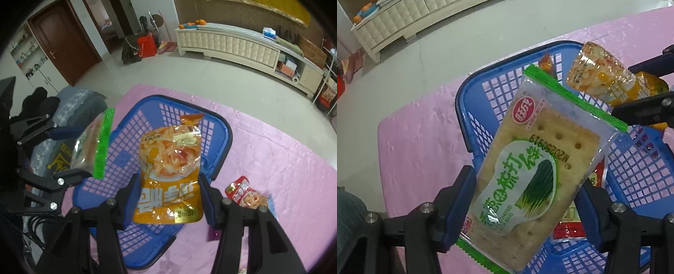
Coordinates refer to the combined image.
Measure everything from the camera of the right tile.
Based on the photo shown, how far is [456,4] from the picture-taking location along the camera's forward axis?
1148 mm

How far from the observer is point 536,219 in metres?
0.09

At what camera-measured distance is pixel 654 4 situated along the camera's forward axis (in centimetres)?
101.6

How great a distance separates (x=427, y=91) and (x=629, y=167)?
99.9 centimetres

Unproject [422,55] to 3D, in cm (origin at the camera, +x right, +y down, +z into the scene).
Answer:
(-54.4, -50.5, 112.4)

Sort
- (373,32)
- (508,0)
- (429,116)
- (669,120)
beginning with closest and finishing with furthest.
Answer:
(669,120) → (429,116) → (373,32) → (508,0)

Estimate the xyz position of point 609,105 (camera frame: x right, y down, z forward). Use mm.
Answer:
(76, -22, 131)

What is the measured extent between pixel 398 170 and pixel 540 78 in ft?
1.03

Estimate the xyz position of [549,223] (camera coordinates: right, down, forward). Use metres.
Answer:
(0.020, 0.041, 0.086)

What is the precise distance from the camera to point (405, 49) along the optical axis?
47.25 inches

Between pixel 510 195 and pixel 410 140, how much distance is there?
0.972 ft

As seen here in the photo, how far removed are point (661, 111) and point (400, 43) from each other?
5.337 ft

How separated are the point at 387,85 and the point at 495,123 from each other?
1154 millimetres

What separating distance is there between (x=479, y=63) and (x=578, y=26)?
63.1 cm

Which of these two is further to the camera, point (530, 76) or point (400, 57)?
point (400, 57)

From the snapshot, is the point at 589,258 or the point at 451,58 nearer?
the point at 589,258

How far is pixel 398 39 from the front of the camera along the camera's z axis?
4.237ft

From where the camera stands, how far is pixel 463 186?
88 millimetres

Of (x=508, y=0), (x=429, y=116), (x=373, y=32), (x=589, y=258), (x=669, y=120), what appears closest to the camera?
(x=669, y=120)

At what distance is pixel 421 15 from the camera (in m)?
1.11

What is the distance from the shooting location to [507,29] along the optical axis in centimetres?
107.0

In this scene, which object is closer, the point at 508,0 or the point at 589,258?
the point at 589,258

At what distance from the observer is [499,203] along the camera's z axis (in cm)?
9.3
